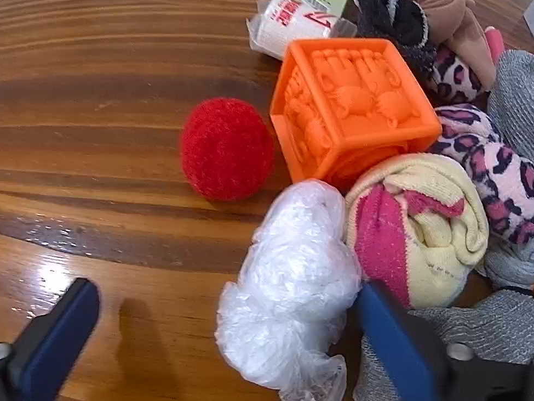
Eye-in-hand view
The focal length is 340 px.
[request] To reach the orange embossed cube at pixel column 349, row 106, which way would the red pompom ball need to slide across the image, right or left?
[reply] right
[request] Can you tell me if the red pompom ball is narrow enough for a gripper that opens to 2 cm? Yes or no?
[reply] no
